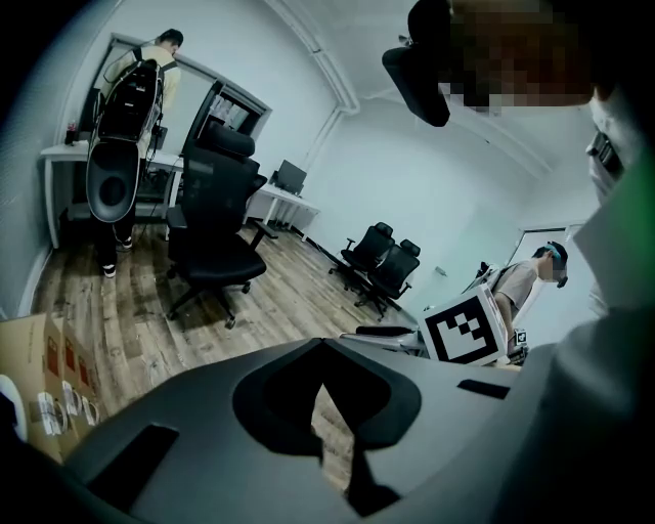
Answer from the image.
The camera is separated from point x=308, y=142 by 2.44 metres.
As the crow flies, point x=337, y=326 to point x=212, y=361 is 1.14 metres.
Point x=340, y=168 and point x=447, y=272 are 2.69 metres apart.
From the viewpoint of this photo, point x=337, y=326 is 1.51 metres away.
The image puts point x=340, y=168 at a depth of 2.71 metres.
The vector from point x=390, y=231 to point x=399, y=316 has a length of 1.47 metres.
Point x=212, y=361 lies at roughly 0.68 metres from the camera.
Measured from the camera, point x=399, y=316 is 2.46 metres away.
